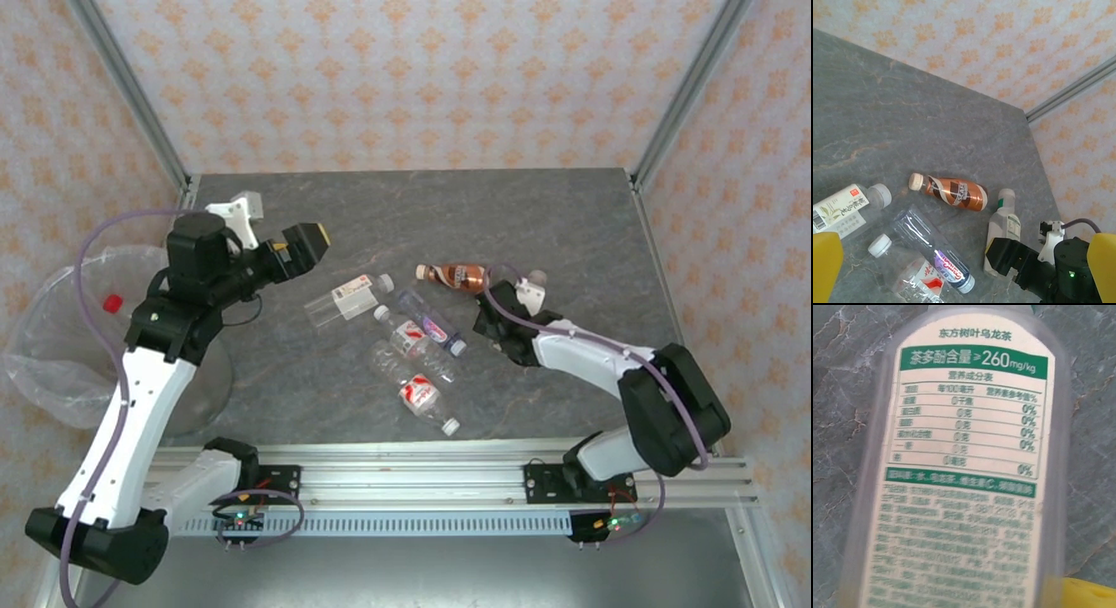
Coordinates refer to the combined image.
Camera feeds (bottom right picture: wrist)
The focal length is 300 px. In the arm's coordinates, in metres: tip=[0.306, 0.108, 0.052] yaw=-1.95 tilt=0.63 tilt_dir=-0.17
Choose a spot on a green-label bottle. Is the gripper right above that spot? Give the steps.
Green-label bottle: at (965, 473)
Going straight down, the gripper lands at: (922, 591)
Error right in the picture: about 0.014 m
Error up in the picture: about 0.032 m
Picture right, in the arm's axes = (cos(yaw), sin(yaw)) = (cos(-1.95), sin(-1.95)) = (-0.370, -0.929)
Picture up, in the arm's axes = (-sin(yaw), cos(yaw)) = (0.929, -0.370)
Move = error right * picture right + error up * picture up = 0.014 * (-0.370, -0.929) + 0.032 * (0.929, -0.370) = (0.025, -0.025) m
Target = tip + move = (0.306, 0.108) + (0.025, -0.025) = (0.331, 0.083) m
Length of the move = sqrt(0.025^2 + (-0.025)^2) = 0.035 m
Lined up (within 0.02 m)? 0.035 >= 0.02, so no
